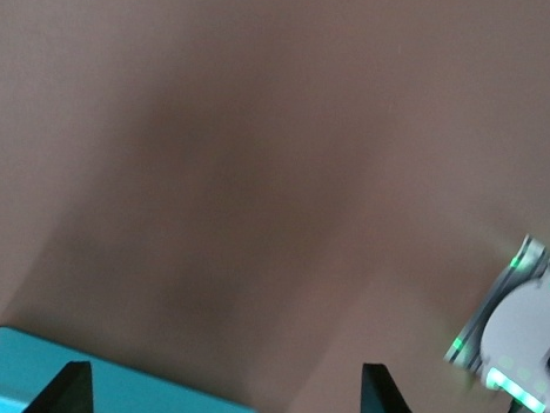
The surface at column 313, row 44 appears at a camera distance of 42.2cm.
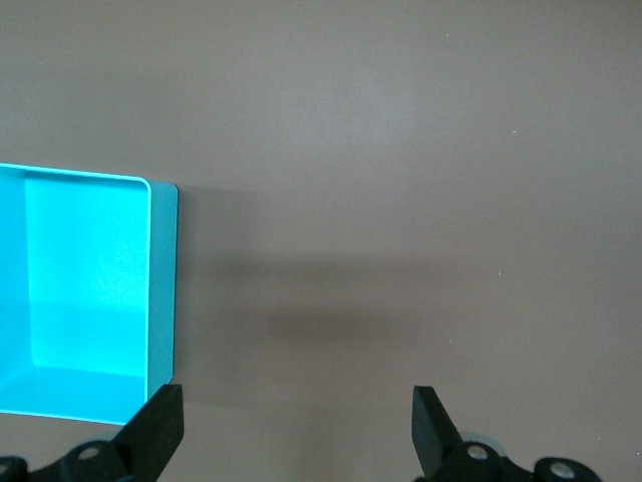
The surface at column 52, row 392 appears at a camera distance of 54.9cm.
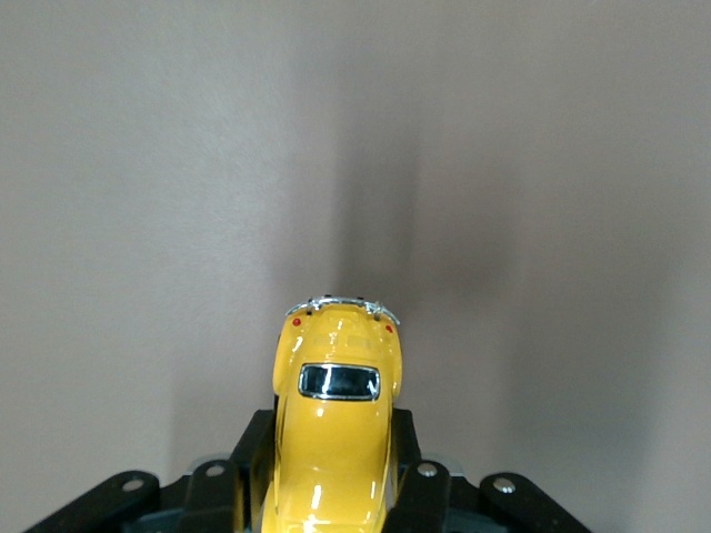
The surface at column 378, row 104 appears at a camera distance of 24.6cm.
